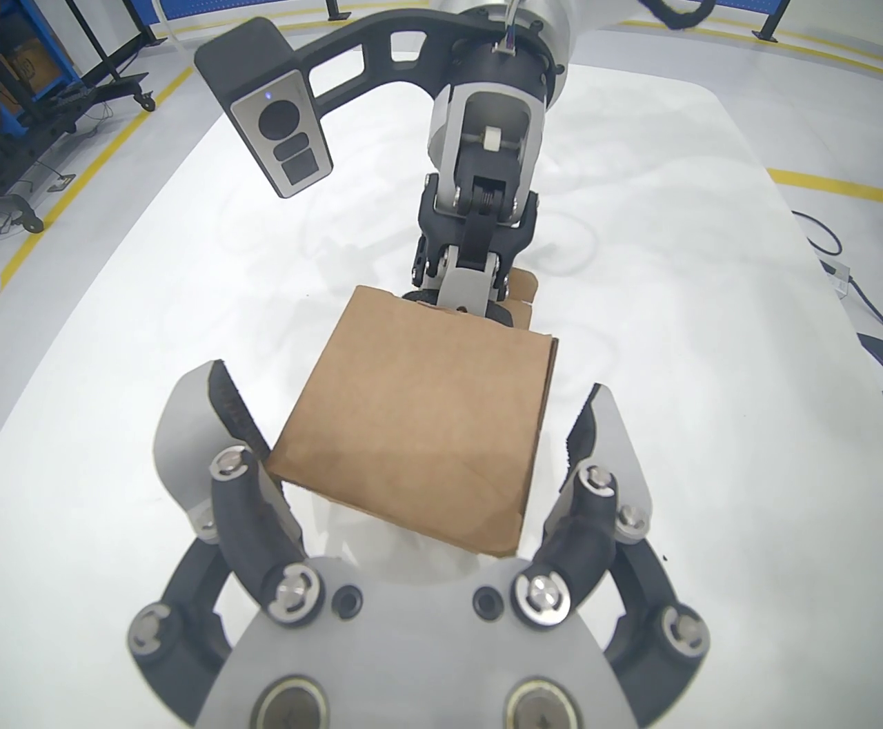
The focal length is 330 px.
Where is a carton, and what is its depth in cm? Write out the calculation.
Pixel: (421, 422)
Edge pixels: (324, 350), (540, 427)
Span in the image = √((540 − 324)² + (427 − 350)²) = 229 px
True span ≈ 8.0 cm
Distance = focal length × true span ÷ span in the image = 330 × 8.0 ÷ 229 = 11.5 cm
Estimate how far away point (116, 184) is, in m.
1.399
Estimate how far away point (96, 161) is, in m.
1.523
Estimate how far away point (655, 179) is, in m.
0.297
